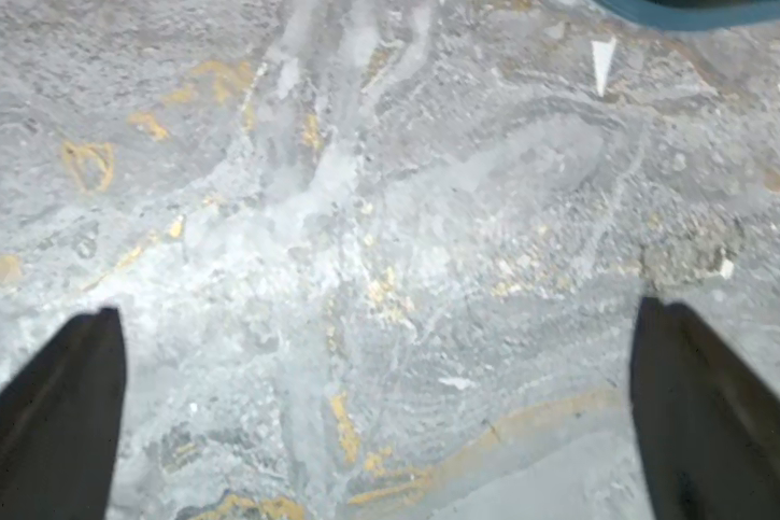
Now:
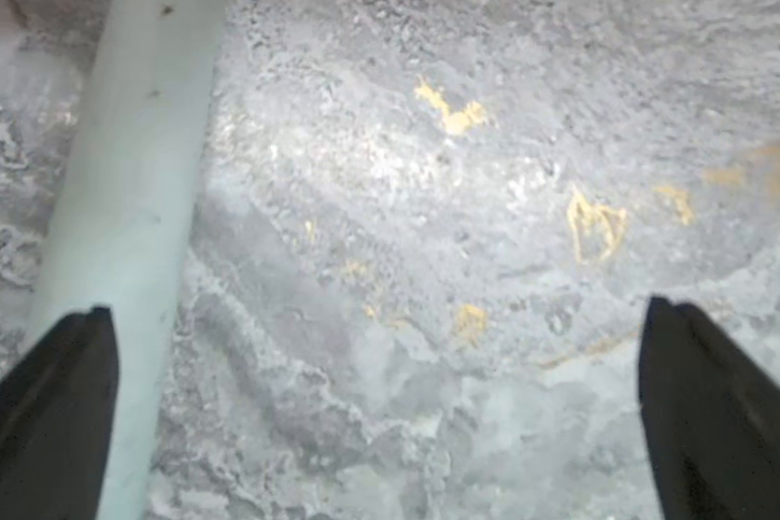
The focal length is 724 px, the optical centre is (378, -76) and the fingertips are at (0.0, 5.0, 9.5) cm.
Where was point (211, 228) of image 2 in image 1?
out of view
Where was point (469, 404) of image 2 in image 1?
[31, 341]
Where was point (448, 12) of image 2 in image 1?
out of view
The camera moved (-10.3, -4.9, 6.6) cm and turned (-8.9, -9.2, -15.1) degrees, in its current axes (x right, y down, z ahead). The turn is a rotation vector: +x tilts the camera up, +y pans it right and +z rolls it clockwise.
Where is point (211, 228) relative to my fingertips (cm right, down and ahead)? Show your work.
Same point in image 1: out of view, so can't triangulate
Depth by eye: about 14.4 cm
Right of the camera: about -3.3 cm
Down from the camera: about 5.7 cm
Offset = (right, down, depth) - fingertips = (-3.3, 5.7, 14.4) - (0.0, 5.0, 9.5) = (-3.3, 0.7, 4.9) cm
Between the fingers? no
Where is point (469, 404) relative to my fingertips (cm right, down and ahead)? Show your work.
Same point in image 1: (31, 341)
Lens distortion: small
Without the rotation = (31, 341) rotated by (8.9, 9.2, 15.1) degrees = (111, 107)
Parallax in x = 111 - 469 = -358 px
Pixels from centre = 111 - 378 = -267 px
Depth = (focal length * move right - pixels from centre * move ahead) / parallax = (724 * (-10.3) - (-267) * 6.6) / (-358) = (-7457.2 - (-1762.2)) / (-358) = -5695 / (-358) = 15.9 cm
Right of the camera: about 2.0 cm
Down from the camera: about 9.9 cm
Offset = (right, down, depth) - fingertips = (2.0, 9.9, 15.9) - (0.0, 5.0, 9.5) = (2.0, 4.9, 6.4) cm
Between the fingers? no
